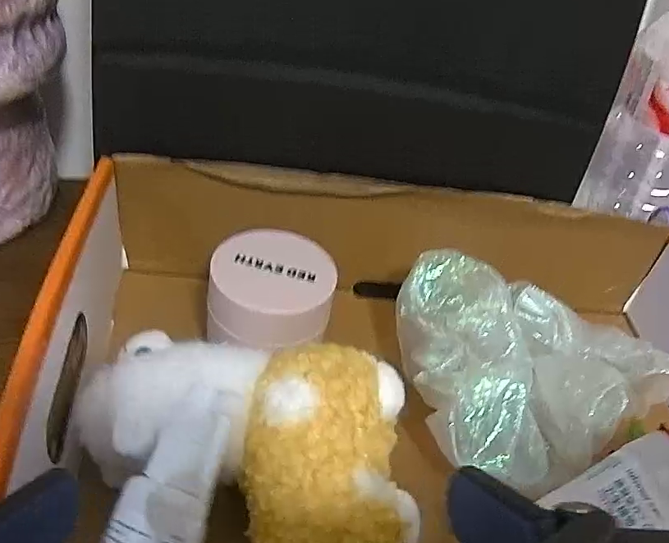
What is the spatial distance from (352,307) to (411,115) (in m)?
0.105

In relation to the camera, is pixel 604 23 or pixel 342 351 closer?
pixel 342 351

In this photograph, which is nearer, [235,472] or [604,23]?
[235,472]

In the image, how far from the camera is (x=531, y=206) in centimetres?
31.1

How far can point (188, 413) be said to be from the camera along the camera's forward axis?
196 mm

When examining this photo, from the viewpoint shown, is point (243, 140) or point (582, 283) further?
point (582, 283)

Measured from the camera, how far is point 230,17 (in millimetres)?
245

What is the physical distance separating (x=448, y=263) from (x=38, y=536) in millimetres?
222

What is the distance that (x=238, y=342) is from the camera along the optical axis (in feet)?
0.817

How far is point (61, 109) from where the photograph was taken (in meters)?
0.360

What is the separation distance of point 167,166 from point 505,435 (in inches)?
7.55

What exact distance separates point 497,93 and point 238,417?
7.42 inches

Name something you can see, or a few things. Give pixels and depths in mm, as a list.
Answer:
- plush toy [320,429]: 194 mm
- cardboard box [107,232]: 271 mm
- white spray bottle [156,511]: 167 mm

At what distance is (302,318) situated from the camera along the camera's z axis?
246 mm

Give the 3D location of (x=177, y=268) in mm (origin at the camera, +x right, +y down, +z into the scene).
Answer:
(-82, -2, 315)

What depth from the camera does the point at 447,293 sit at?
0.276 metres

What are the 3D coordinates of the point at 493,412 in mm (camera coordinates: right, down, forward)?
(65, 55, 236)

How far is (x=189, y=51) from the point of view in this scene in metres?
0.253
